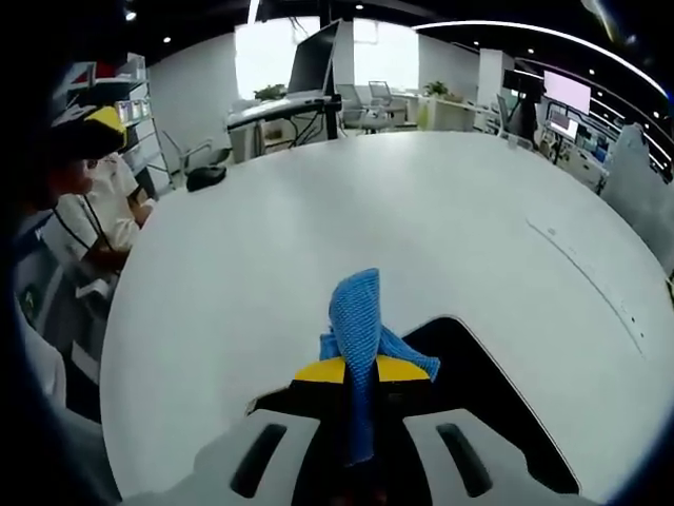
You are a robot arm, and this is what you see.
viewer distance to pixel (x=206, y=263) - 21 cm
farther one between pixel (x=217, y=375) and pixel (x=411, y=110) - pixel (x=411, y=110)
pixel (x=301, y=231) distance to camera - 23 cm
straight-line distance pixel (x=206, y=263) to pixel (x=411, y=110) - 445 cm
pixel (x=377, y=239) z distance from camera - 22 cm
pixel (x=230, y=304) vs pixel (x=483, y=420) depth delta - 8 cm
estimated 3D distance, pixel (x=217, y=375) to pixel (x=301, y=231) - 16 cm
